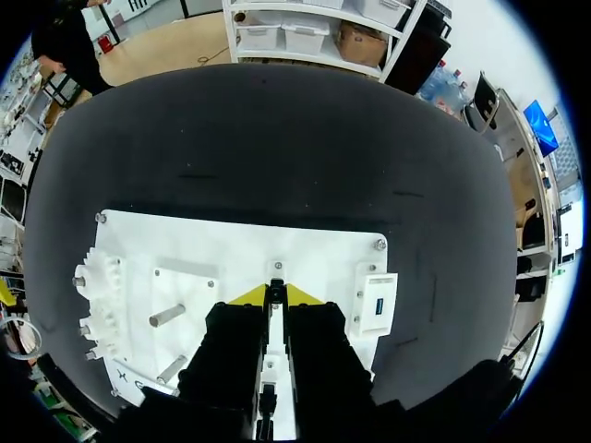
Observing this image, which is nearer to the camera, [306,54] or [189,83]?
[189,83]

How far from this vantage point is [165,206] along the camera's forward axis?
158 millimetres

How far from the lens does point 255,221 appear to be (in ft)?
0.523

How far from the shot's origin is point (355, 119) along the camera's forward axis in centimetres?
19.1

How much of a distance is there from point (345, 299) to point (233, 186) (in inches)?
5.29

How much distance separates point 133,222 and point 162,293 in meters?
0.075

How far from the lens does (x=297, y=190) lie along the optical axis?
0.168 metres

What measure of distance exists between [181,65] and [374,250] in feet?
6.003

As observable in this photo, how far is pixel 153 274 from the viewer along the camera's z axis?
0.439 feet

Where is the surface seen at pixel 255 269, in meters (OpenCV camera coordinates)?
(-0.023, 0.041, 0.146)

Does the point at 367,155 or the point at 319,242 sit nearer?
the point at 319,242

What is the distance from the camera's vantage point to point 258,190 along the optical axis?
166 mm

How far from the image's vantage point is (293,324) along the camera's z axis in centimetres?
7.4

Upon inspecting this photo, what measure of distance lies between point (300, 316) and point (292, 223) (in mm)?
90

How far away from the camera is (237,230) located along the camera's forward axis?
0.152 meters

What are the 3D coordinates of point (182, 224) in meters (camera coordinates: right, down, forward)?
(-0.087, 0.008, 0.150)

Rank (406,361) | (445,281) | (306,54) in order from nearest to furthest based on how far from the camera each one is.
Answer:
(406,361) < (445,281) < (306,54)
